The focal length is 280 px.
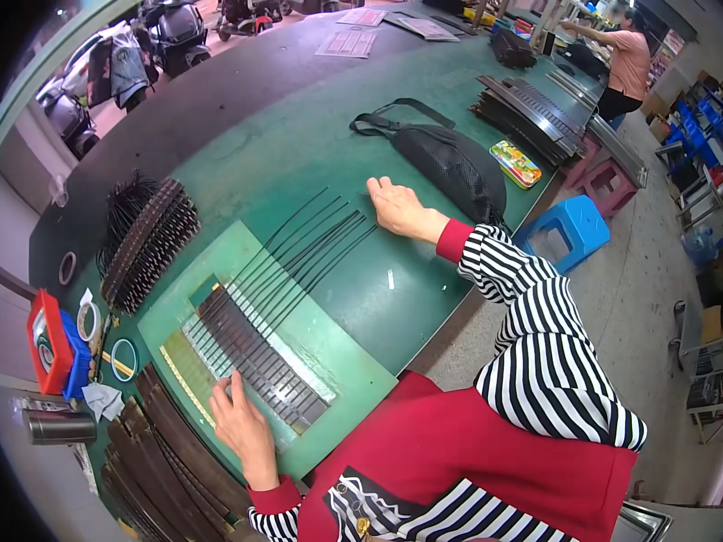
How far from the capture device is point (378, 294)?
1.459 ft

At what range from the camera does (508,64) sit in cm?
74.3

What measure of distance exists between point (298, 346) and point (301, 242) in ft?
0.573

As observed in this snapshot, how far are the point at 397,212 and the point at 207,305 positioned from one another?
351 millimetres

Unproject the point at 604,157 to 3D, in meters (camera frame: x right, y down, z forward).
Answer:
(1.478, -0.725, 1.113)

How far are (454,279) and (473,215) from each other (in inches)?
5.19

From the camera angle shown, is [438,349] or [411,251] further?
[438,349]

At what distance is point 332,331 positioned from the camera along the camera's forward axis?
0.417 m

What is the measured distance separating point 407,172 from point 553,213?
0.885 metres

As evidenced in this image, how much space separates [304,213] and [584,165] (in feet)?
5.939

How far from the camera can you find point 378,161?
53.9 centimetres

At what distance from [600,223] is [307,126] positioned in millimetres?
1238

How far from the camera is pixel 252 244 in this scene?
1.522 ft

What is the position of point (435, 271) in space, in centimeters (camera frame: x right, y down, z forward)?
(12.6, 0.0, 46.4)

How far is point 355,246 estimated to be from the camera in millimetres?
474

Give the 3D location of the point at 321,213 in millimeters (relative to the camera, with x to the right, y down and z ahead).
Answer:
(-74, -104, 495)

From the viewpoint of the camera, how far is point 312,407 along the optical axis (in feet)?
1.224

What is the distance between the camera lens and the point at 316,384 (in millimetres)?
385

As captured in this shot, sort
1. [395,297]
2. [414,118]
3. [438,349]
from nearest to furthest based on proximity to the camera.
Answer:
[395,297] → [414,118] → [438,349]

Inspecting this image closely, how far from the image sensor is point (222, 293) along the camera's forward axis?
429 mm

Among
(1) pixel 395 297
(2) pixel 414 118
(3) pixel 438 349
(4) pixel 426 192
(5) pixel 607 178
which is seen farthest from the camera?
(5) pixel 607 178

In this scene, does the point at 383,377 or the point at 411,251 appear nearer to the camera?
the point at 383,377

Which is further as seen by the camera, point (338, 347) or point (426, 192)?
point (426, 192)
